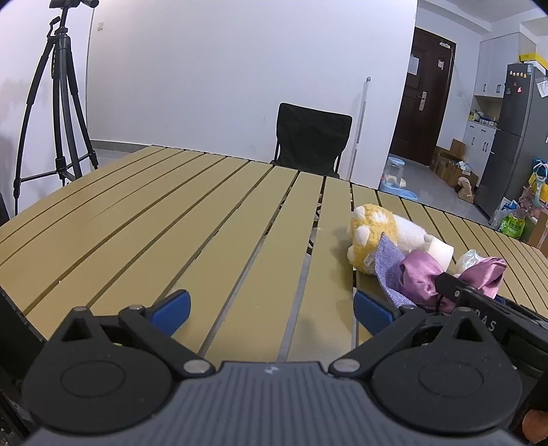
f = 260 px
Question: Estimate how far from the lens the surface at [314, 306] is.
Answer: around 9.4 inches

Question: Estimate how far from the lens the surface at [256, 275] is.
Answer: around 10.4 inches

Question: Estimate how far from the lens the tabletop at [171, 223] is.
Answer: around 12.8 inches

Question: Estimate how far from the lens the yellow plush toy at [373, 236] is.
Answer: around 10.4 inches

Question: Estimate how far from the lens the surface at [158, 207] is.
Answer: around 14.0 inches

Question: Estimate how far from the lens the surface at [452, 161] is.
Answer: around 119.8 inches

